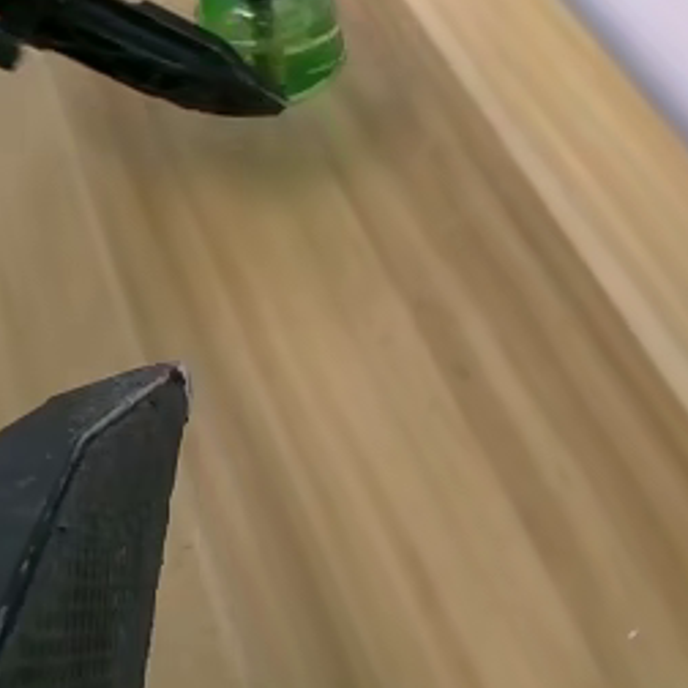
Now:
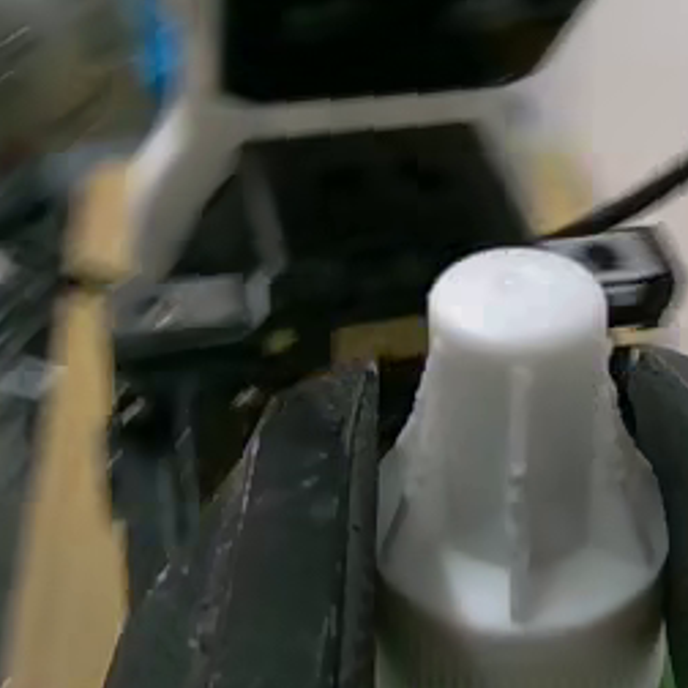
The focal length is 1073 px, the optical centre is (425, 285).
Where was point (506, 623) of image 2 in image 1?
moved
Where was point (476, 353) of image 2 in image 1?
moved
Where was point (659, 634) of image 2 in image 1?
on the gripper
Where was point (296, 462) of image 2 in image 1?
on the gripper
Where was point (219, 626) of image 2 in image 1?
on the gripper
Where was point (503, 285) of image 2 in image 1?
moved
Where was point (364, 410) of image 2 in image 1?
on the gripper
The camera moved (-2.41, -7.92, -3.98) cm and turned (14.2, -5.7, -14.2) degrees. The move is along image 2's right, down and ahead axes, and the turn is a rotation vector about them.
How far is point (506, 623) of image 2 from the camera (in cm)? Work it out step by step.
Match in image 1: it moved, so can't triangulate
Depth ~ 8.2 cm
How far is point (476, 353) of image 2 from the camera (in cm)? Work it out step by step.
Match in image 1: it moved, so can't triangulate
Depth ~ 7.9 cm
